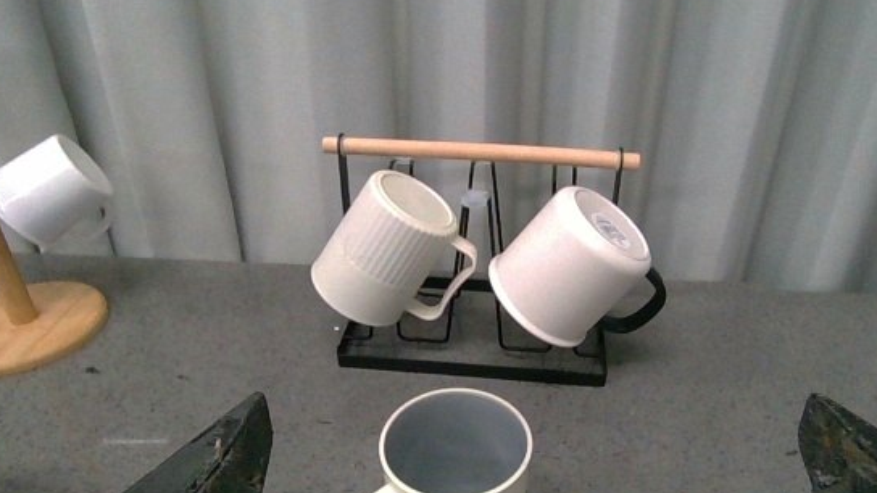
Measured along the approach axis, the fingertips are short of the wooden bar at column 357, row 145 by 41.6 centimetres.
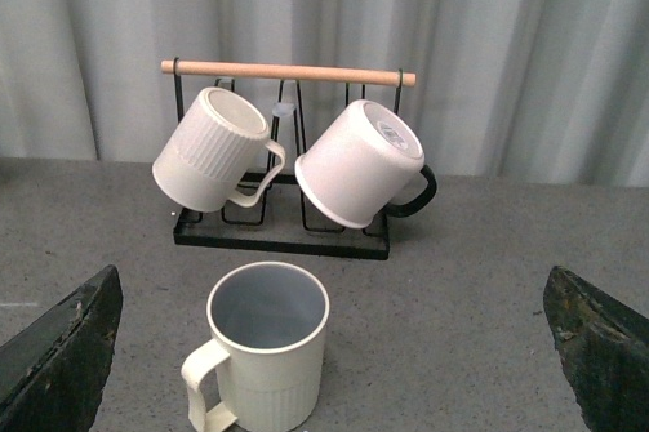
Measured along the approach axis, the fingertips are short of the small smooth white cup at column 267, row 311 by 21.4 centimetres.
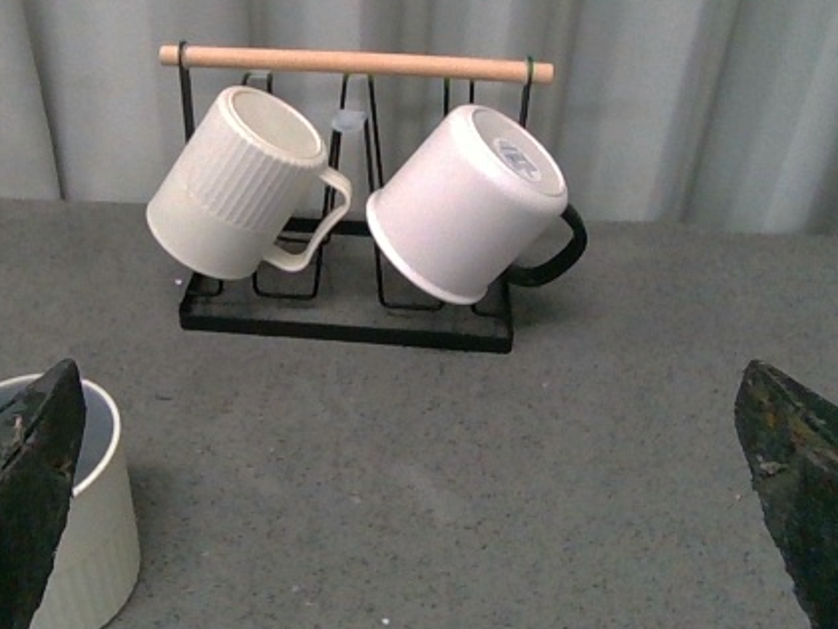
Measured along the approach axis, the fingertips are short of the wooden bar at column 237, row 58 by 41.6 centimetres.
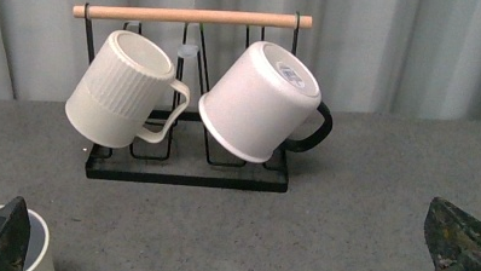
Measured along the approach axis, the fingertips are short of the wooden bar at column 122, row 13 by 41.6 centimetres.
